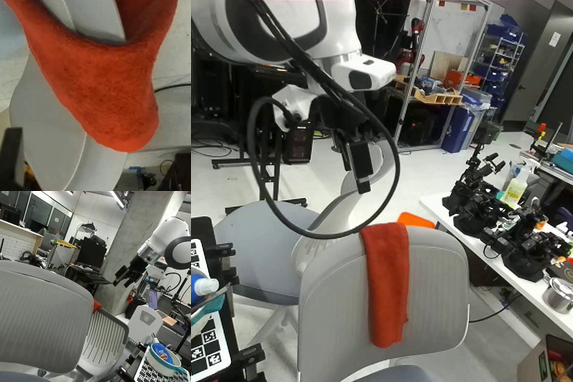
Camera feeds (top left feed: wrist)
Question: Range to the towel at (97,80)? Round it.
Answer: 13 in

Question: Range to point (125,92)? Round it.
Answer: 13 in

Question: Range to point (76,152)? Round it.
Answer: 17 in

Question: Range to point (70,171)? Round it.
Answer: 18 in

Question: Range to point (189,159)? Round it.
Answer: 64 in

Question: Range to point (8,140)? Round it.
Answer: 5 in

